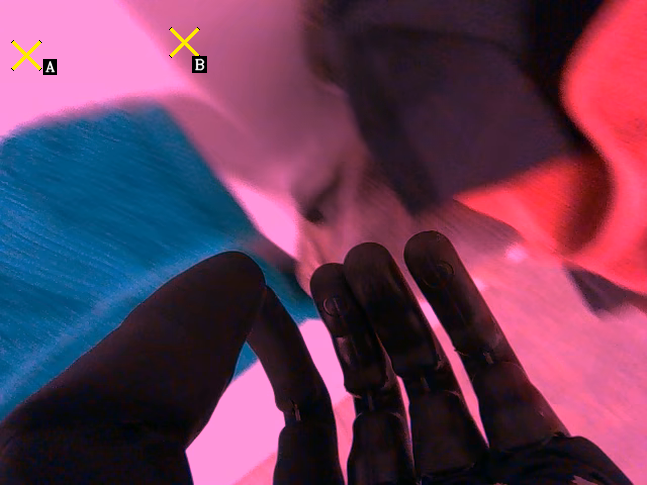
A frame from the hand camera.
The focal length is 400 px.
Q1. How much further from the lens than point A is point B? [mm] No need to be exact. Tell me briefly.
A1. by 23 mm

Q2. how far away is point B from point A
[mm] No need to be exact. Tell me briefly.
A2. Roughly 59 mm.

